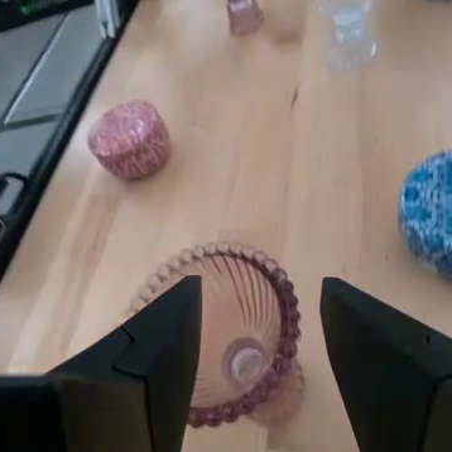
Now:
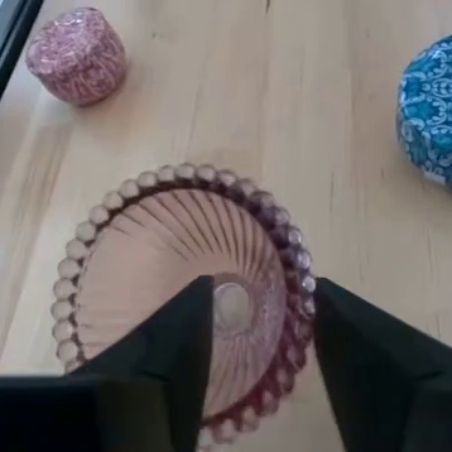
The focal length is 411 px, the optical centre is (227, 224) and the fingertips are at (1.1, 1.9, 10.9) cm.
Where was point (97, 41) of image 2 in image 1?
[150, 130]
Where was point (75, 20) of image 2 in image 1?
[131, 111]
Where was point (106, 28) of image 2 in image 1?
[158, 119]
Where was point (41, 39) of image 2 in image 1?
[102, 126]
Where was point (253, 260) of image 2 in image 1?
[268, 327]
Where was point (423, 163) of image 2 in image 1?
[420, 254]
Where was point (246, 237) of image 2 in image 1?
[266, 307]
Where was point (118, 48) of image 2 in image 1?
[164, 135]
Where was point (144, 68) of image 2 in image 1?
[184, 151]
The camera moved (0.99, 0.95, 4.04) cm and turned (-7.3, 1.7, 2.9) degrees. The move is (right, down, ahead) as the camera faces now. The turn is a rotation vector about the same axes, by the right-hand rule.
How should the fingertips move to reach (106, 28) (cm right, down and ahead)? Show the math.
In image 1: (158, 119)
Lens distortion: small, but the point shifts too little to triangulate reliably
Estimated depth ≈ 26.7 cm
Right of the camera = (x − centre x) × depth ÷ focal length = (106 − 227) × 26.7 ÷ 411 = -7.9 cm
Down from the camera = (y − centre y) × depth ÷ focal length = (28 − 224) × 26.7 ÷ 411 = -12.7 cm
From the fingertips = (right, down, depth) − fingertips = (-7.9, -12.7, 26.7) − (1.1, 1.9, 10.9) = (-9.0, -14.6, 15.8) cm
Is that point where the fingertips would close? no
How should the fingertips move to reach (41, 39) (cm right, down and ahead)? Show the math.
In image 1: (102, 126)
Lens distortion: small
Corrected for the turn = (102, 126) rotated by (7.3, -1.7, -2.9) degrees = (77, 75)
Disparity in x = 77 − 41 = 36 px
Pixels from centre = 77 − 227 = -150 px
Depth = (focal length × move right − pixels from centre × move ahead) ÷ disparity = (411 × 0.99 − (-150) × 4.04) ÷ 36 = (406.89 − (-606)) ÷ 36 = 1012.89 ÷ 36 = 28.1 cm
Right of the camera ≈ -12.9 cm
Down from the camera ≈ -12.8 cm
From the fingertips = (right, down, depth) − fingertips = (-12.9, -12.8, 28.1) − (1.1, 1.9, 10.9) = (-14.0, -14.7, 17.2) cm
Is that point where the fingertips would close? no
